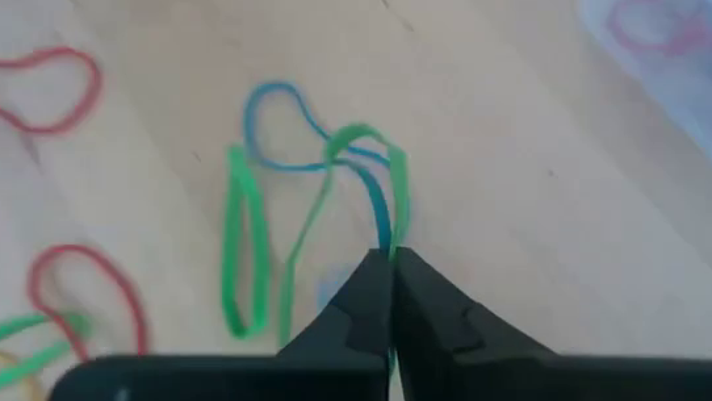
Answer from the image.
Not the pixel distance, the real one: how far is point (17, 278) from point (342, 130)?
152 millimeters
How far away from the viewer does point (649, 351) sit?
147 millimeters
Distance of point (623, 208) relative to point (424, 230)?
71 millimeters
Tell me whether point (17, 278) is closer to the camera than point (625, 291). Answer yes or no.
No
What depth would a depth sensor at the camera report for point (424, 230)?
162 millimeters
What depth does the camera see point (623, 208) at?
156 millimeters
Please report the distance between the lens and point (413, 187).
165 millimeters
